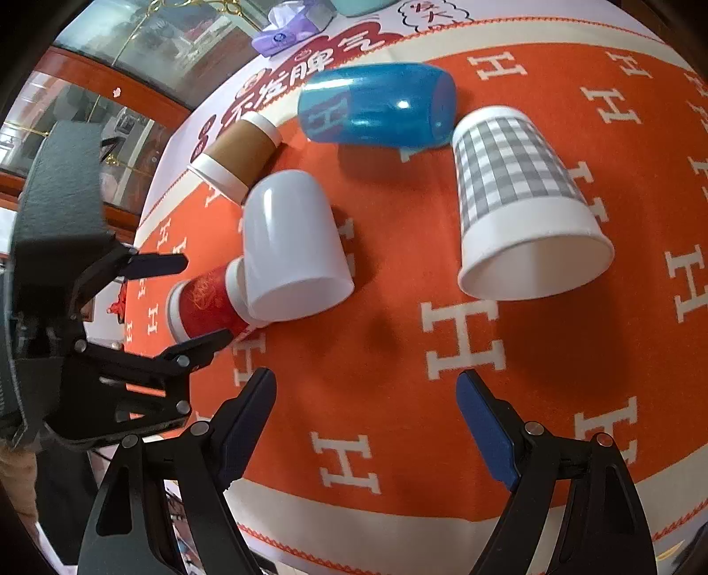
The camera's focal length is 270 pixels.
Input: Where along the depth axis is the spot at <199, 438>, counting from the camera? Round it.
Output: 7 centimeters
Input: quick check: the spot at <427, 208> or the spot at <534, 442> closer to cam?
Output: The spot at <534, 442>
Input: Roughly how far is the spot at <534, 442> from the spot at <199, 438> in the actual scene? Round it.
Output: 11 centimeters
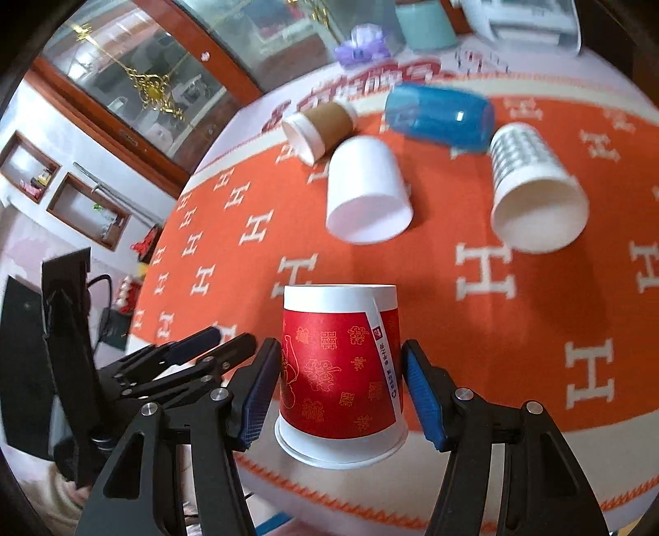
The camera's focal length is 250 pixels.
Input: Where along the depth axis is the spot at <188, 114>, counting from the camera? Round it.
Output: 122 centimeters
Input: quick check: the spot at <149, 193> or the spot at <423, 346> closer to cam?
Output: The spot at <423, 346>
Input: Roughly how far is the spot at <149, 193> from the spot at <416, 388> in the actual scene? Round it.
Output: 178 centimeters
